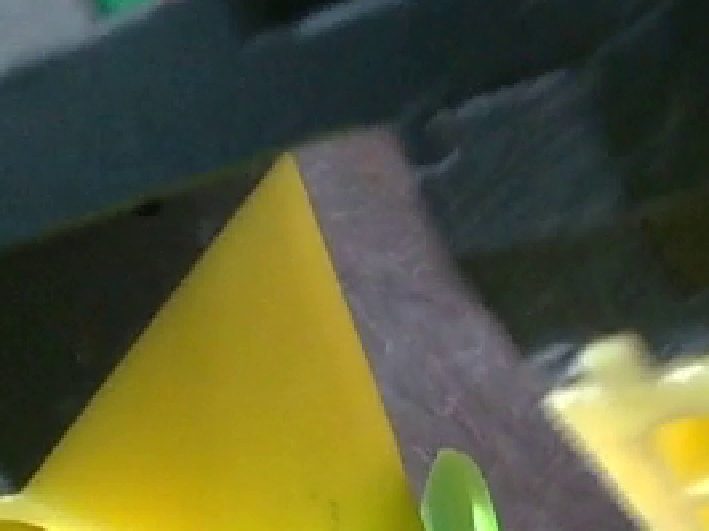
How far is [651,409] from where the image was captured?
2.28 inches

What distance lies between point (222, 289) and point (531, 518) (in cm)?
28.0

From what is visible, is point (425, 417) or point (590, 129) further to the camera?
point (425, 417)

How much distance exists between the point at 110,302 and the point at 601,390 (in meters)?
0.05

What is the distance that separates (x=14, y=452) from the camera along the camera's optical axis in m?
0.08

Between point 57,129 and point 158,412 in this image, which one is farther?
point 158,412

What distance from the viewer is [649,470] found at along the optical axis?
0.213 feet

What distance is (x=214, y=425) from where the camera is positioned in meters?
0.10

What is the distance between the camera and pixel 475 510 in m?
0.11

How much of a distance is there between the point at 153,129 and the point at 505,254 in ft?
0.06

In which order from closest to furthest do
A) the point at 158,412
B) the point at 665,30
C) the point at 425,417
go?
the point at 665,30 → the point at 158,412 → the point at 425,417

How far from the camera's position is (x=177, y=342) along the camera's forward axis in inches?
3.92

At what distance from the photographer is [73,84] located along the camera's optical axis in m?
0.05

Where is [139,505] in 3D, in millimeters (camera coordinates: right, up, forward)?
(-18, -20, 90)

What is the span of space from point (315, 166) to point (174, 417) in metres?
0.36

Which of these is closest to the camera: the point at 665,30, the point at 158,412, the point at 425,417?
the point at 665,30

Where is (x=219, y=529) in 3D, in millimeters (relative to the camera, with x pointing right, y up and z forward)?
(-12, -24, 97)

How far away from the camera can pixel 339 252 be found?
420 mm

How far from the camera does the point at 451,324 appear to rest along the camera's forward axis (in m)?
0.42

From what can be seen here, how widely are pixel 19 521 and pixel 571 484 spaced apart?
320 millimetres

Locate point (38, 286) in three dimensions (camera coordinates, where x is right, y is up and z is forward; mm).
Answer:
(-24, -2, 86)

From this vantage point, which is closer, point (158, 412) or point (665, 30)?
point (665, 30)
